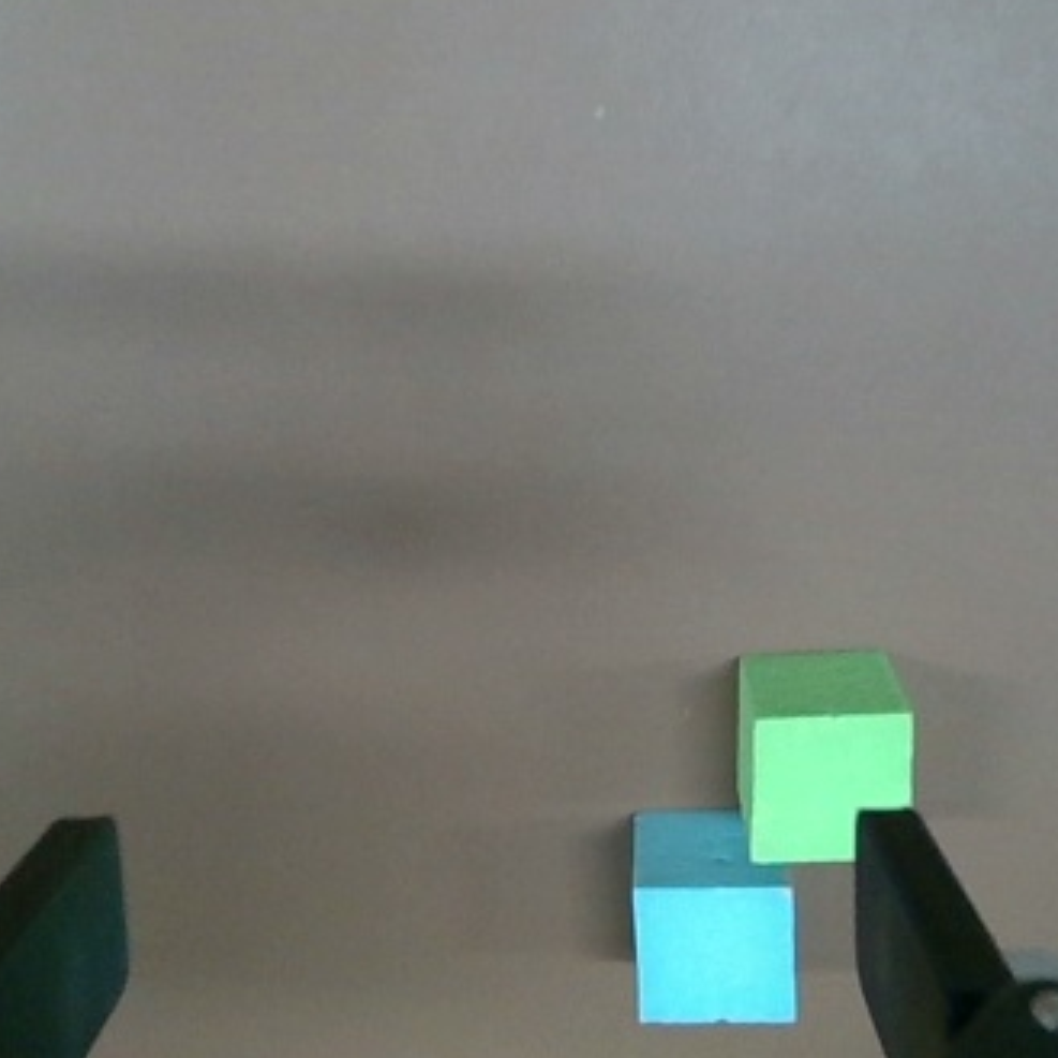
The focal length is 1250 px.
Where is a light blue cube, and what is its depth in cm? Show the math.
Position in the image: (712, 914)
Edges: (635, 918), (792, 918)
Span in the image = 792 - 635 = 157 px
Physical span ≈ 6.1 cm
Depth = focal length * physical span / span in the image = 1250 * 6.1 / 157 = 48.6 cm
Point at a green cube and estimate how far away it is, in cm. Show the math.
Position in the image: (828, 721)
Edges: (824, 654), (824, 860)
Span in the image = 860 - 654 = 206 px
Physical span ≈ 7.8 cm
Depth = focal length * physical span / span in the image = 1250 * 7.8 / 206 = 47.3 cm
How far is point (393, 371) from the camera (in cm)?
50.3
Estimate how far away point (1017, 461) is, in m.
0.496
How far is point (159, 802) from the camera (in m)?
0.541
